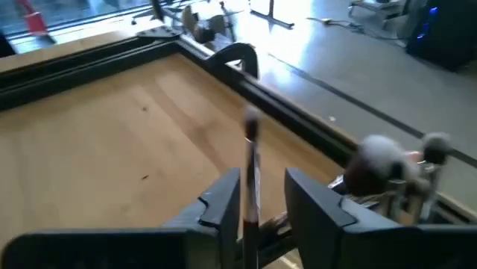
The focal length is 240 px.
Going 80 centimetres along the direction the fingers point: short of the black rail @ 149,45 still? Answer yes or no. no
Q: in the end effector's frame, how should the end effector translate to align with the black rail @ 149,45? I'd say 17.1 centimetres to the left and 5.5 centimetres up.
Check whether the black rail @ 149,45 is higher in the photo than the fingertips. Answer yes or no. Yes.
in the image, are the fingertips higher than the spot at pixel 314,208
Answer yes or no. Yes.
